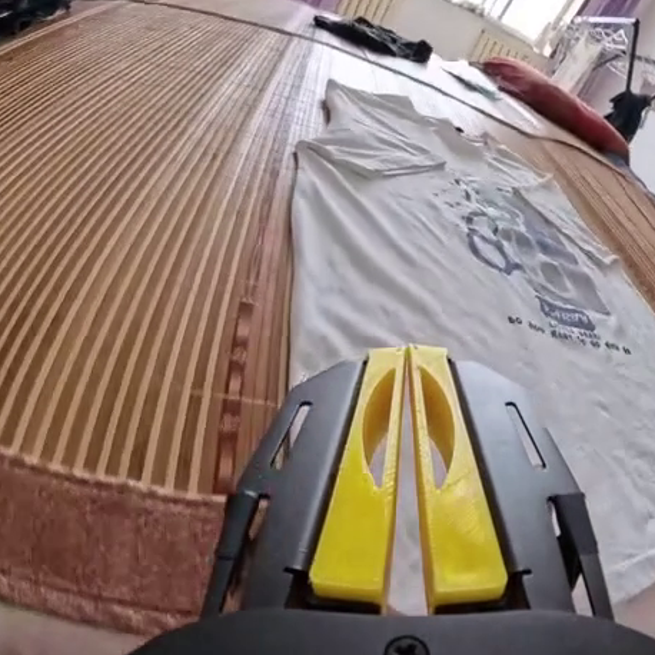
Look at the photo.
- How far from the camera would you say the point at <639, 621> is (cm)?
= 22.9
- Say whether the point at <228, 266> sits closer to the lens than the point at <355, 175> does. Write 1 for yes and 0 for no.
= 1
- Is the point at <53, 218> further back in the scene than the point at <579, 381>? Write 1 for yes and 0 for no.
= 0
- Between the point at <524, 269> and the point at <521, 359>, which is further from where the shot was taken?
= point at <524, 269>
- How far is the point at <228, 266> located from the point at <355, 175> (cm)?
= 25.8
